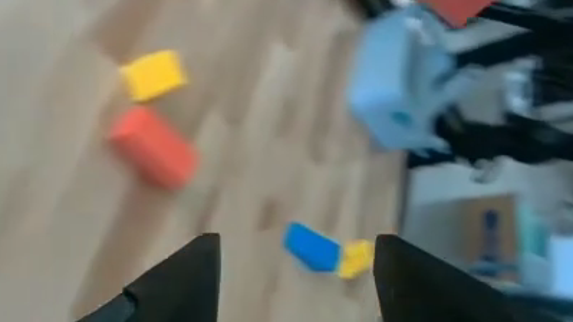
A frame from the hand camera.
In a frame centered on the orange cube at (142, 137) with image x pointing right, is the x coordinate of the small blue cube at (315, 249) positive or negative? Positive.
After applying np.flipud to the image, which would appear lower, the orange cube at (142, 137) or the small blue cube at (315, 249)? The orange cube.
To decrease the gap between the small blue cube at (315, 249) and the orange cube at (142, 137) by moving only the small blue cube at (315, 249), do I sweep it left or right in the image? Left.
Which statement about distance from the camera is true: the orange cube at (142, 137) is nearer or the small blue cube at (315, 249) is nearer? The orange cube is nearer.
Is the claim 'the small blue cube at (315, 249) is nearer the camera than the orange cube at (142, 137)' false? Yes.
